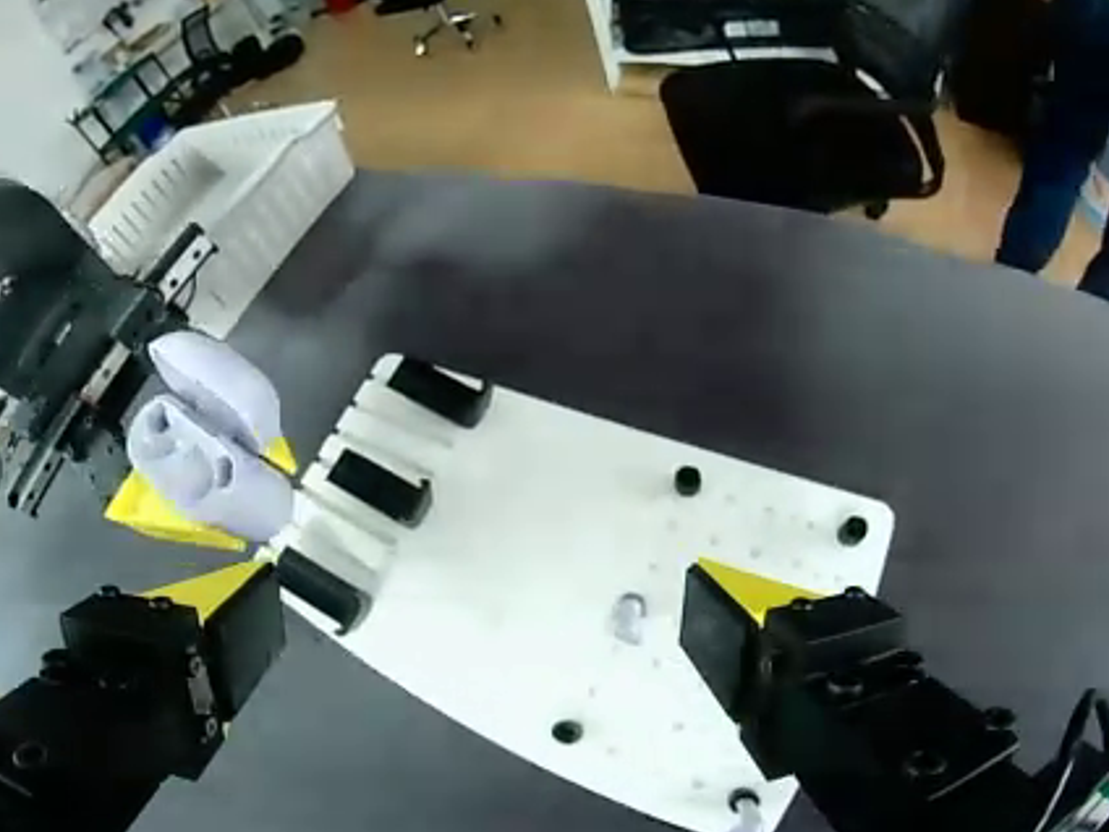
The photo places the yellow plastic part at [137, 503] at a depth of 133 millimetres.
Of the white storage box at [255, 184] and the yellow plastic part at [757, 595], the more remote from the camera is the white storage box.
